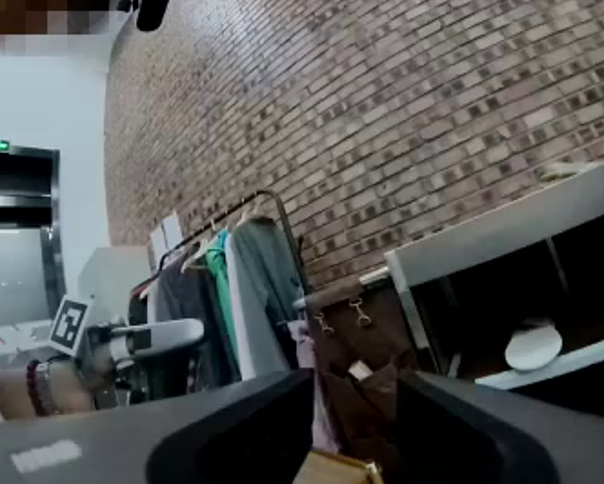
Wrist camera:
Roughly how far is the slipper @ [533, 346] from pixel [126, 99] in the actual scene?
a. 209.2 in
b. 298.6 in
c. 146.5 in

c

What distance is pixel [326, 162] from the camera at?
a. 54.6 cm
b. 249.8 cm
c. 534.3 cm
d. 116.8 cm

d

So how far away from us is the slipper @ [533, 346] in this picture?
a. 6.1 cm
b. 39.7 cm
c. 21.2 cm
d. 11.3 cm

b

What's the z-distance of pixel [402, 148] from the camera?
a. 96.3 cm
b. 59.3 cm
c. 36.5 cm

a

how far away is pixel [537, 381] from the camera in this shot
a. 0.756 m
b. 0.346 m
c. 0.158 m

b

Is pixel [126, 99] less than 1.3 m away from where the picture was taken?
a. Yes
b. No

b

